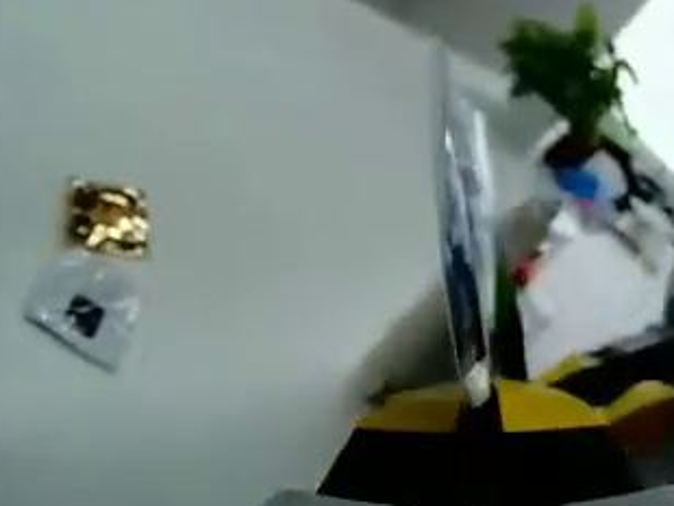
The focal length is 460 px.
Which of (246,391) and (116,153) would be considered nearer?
(246,391)

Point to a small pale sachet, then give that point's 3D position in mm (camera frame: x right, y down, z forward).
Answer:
[88, 305], at (-150, 35, 246)

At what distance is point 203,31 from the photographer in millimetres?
544

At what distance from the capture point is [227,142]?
0.423 meters

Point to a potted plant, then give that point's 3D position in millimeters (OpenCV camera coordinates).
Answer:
(568, 74), at (519, -406, 902)

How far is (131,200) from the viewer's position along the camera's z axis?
1.035 feet

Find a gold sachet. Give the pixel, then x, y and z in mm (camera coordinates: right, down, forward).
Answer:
(107,216), at (-162, -19, 294)

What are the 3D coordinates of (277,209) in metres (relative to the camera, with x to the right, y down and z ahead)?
(-0.052, -0.036, 0.398)

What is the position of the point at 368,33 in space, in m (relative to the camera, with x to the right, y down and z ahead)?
(0.054, -0.492, 0.965)

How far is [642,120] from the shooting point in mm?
1876

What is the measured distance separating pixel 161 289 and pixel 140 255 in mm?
29

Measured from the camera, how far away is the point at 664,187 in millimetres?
1322

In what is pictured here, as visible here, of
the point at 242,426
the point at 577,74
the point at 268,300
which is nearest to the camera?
the point at 242,426

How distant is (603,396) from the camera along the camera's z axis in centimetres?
20.1

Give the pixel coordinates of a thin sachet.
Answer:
[464,237]

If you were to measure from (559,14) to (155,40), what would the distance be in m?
2.408

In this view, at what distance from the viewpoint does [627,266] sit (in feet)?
2.718

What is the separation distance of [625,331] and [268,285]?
55.1 cm

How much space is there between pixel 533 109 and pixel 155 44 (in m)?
0.841

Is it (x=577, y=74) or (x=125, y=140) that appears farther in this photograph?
(x=577, y=74)

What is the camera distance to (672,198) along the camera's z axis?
1290 mm
